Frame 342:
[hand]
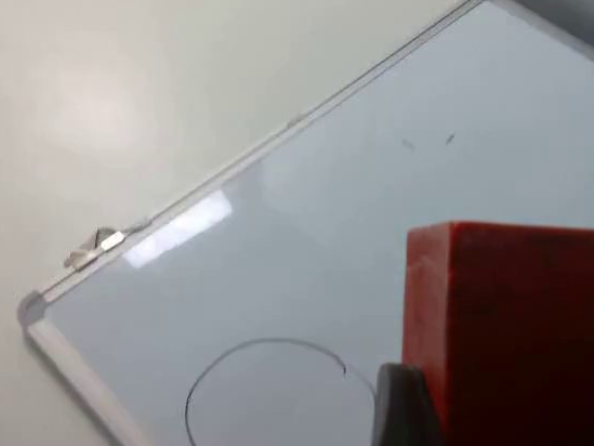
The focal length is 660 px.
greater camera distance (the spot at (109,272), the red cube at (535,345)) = The spot at (109,272).
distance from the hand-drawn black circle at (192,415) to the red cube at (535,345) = 40cm.
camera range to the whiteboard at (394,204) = 57cm.
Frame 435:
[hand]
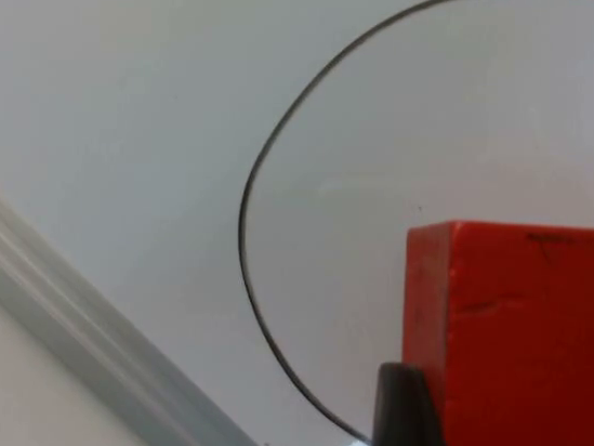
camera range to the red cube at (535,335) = 9cm.
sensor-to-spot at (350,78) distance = 15cm.
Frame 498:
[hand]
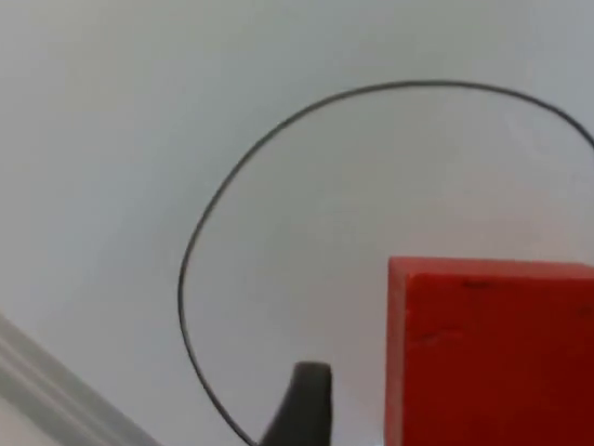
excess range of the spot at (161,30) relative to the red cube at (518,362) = 6cm.
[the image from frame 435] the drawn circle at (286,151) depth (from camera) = 15cm.
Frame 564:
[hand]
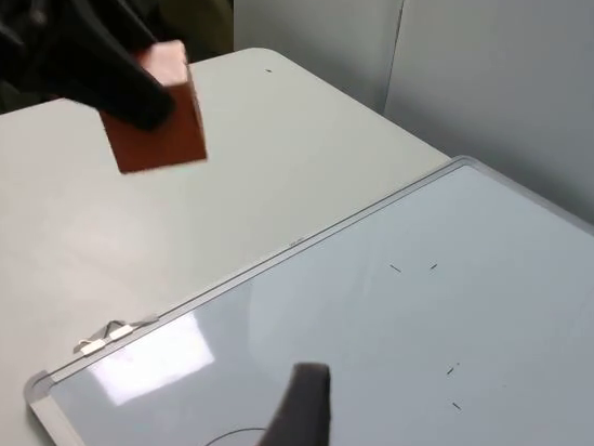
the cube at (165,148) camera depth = 35cm.
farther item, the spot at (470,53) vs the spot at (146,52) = The spot at (470,53).
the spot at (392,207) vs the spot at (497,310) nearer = The spot at (497,310).
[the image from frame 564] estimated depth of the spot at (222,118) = 90cm.
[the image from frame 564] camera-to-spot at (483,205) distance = 78cm.
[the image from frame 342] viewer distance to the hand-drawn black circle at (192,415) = 46cm.
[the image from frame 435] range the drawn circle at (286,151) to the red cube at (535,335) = 7cm.
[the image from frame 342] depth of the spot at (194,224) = 56cm.
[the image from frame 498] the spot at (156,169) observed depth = 17cm.
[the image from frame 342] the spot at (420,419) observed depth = 9cm.
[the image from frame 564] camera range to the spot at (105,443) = 50cm.
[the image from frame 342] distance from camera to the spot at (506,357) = 9cm.
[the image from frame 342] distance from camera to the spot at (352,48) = 70cm.
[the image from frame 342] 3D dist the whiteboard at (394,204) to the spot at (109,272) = 24cm.
